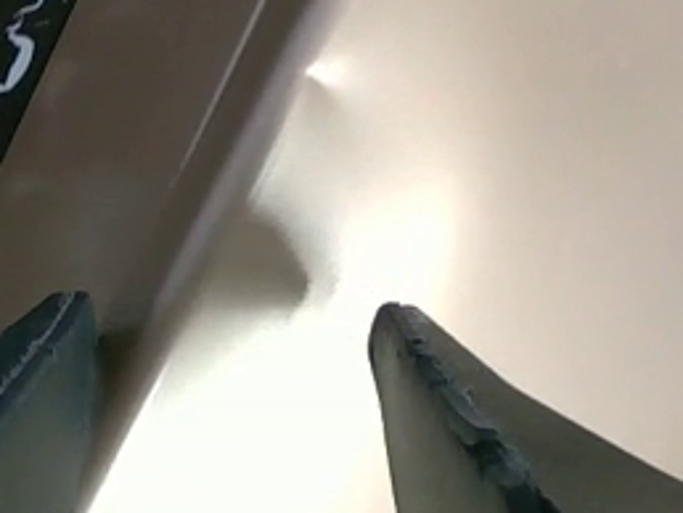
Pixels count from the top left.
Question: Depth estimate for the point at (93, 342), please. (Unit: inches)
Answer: Approximately 5.9 inches.

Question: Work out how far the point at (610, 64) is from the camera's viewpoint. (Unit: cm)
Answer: Its depth is about 18.3 centimetres.

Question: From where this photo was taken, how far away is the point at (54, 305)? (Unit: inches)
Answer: The point at (54, 305) sits about 5.2 inches away.

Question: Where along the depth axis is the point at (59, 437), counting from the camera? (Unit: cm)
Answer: Somewhere near 12.1 centimetres.

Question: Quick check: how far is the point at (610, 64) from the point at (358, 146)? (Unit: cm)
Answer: That's roughly 5.6 centimetres.

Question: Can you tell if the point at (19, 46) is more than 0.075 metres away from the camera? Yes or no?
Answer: Yes.

